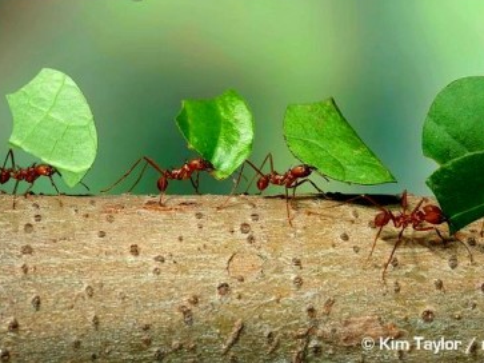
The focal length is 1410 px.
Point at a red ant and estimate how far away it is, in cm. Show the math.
Position in the image: (168, 174)
Opposite edges: (102, 190), (214, 168)
Apparent size = sqrt((214 - 102)^2 + (190 - 168)^2) = 114 px
Physical size ≈ 1.5 cm
Distance = focal length * physical size / apparent size = 1410 * 1.5 / 114 = 18.6 cm
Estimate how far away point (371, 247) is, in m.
0.15
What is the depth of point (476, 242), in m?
0.15
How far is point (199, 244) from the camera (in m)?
0.15
